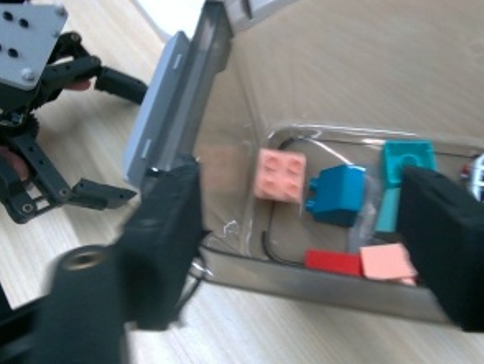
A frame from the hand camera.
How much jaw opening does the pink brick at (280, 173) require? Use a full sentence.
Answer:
The true width of the pink brick at (280, 173) is 3.5 centimeters.
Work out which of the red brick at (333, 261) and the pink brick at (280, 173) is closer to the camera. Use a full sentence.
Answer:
In this photo, of the red brick at (333, 261) and the pink brick at (280, 173), the one closer to the camera is the red brick.
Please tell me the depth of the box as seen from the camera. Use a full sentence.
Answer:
Looking through the camera, the box is about 23.5 centimeters away.
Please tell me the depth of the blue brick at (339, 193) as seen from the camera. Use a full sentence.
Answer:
The camera sees the blue brick at (339, 193) at a depth of 22.6 centimeters.
